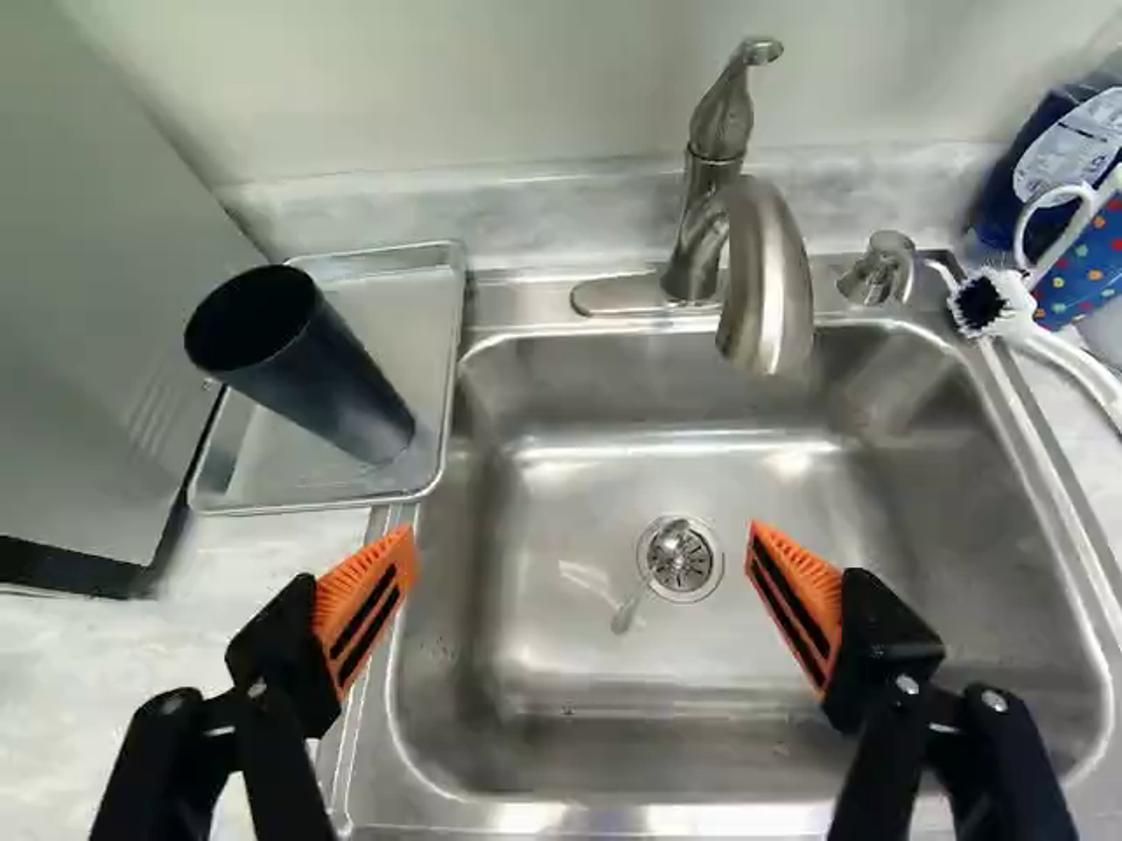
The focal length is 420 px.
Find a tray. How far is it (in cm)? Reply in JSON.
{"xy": [398, 296], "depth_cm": 50.1}
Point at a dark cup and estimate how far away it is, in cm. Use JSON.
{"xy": [267, 333], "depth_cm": 31.0}
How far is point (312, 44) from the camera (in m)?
0.355
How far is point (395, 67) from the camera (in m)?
0.372
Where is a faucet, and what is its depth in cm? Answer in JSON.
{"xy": [765, 332], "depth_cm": 21.7}
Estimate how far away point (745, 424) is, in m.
0.597
